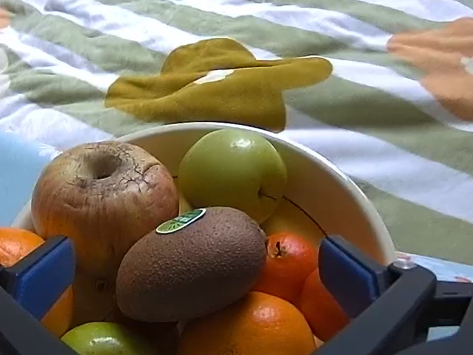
The photo shows the white bowl located at (x=323, y=201), relative to the green apple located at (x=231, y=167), on the right.
Sliding the green apple over to the kiwi would move it in the image in this vertical direction: down.
Since the kiwi won't move, the white bowl located at (x=323, y=201) must go to the left in the image to meet it.
Vertical direction in the photo, the white bowl located at (x=323, y=201) to the kiwi: down.
